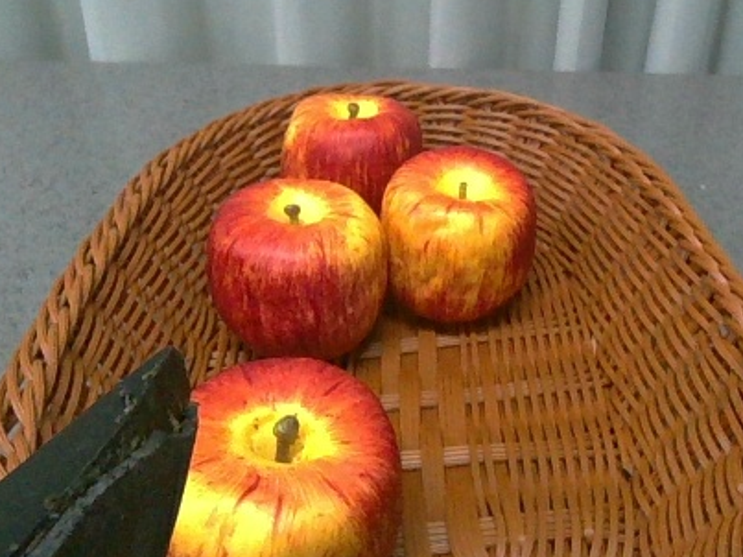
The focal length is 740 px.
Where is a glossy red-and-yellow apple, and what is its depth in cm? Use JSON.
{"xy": [458, 203], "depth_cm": 29.3}
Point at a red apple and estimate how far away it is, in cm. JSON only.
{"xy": [294, 246], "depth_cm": 26.4}
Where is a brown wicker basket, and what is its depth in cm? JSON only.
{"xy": [605, 476], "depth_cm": 25.1}
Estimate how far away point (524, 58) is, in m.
0.66
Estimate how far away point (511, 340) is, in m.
0.31
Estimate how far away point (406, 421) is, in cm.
27.5
